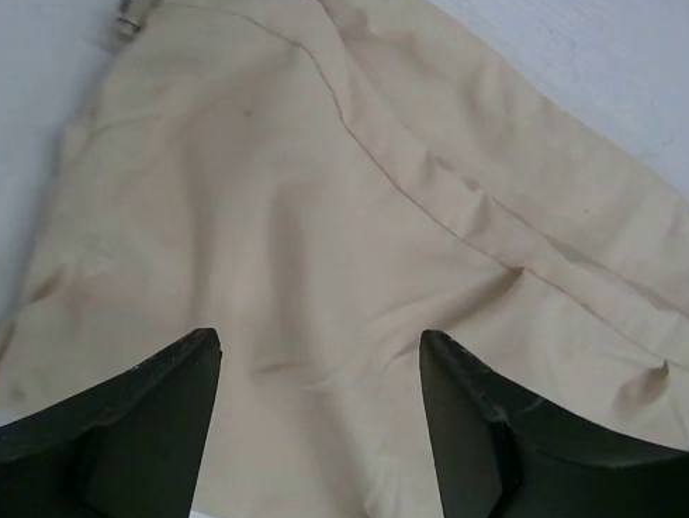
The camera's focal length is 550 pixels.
How far back from the point at (456,427) is the point at (144,166) along the optical axis in centimetres?
Answer: 12.4
How far back from the point at (197,389) is the point at (196,104) along the optical axis in centimetres?
Answer: 11.0
How far back from the point at (28,163) is the point at (340,221) along the optical axis in centimetres?
Answer: 4.6
Say the depth of the point at (189,254). Give it in centimetres.
Answer: 24.1
Please estimate how far the point at (28,163) lies from the point at (340,221). Give it in centimetres.
Answer: 13.2
Taking depth into account, what's the distance between the point at (197,389) and the point at (144,166) in centimetres?
Answer: 13.5
